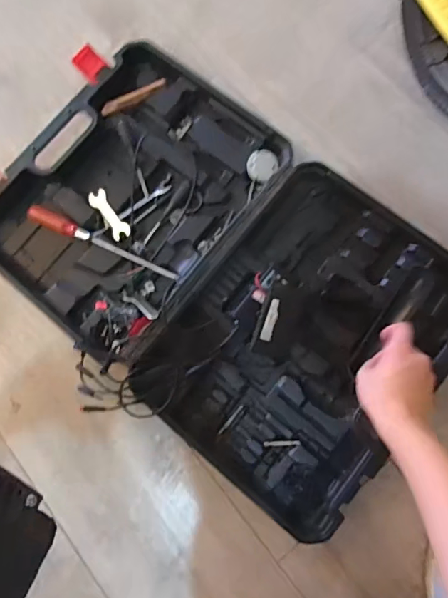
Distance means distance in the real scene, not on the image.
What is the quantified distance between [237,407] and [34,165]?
0.462m

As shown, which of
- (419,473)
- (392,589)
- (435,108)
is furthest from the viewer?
(435,108)

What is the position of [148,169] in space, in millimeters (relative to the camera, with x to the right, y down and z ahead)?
(-114, -195, 709)

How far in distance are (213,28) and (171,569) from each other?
32.25 inches

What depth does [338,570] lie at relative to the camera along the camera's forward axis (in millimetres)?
639

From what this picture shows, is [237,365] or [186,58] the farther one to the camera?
[186,58]

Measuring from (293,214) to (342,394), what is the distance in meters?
0.269

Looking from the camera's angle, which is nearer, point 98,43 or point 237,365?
point 237,365

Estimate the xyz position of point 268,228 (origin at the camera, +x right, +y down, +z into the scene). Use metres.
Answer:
(0.066, -0.104, 0.693)

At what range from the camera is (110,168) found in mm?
748

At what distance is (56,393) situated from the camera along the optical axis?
68.1 cm

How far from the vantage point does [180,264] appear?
2.269 feet

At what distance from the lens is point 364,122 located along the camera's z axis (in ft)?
2.408

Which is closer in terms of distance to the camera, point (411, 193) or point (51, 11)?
point (411, 193)

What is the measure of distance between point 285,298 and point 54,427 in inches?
14.37

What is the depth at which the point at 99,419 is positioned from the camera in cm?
66.8

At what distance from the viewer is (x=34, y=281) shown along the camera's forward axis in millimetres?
720

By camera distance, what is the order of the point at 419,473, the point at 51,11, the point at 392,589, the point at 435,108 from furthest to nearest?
the point at 51,11, the point at 435,108, the point at 392,589, the point at 419,473

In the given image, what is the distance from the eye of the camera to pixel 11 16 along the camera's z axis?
0.813 meters

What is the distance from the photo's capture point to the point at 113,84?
0.720 meters

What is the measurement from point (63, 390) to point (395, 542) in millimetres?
492

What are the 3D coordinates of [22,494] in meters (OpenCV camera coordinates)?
(-0.090, 0.087, 0.220)

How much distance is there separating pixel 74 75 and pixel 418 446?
0.749m
